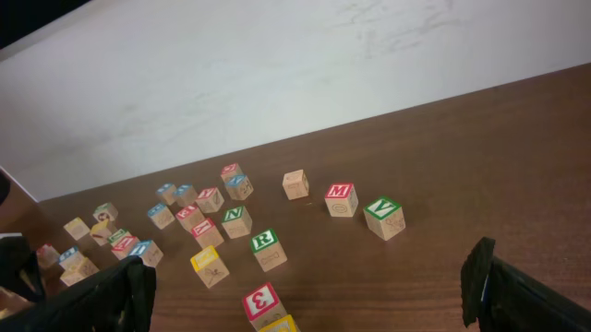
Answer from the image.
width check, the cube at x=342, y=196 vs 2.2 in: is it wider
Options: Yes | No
No
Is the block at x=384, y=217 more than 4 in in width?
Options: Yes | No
No
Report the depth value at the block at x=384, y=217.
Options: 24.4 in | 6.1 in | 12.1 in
12.1 in
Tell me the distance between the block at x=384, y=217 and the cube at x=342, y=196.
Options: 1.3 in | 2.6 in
2.6 in
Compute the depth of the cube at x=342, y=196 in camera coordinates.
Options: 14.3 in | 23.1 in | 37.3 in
14.3 in
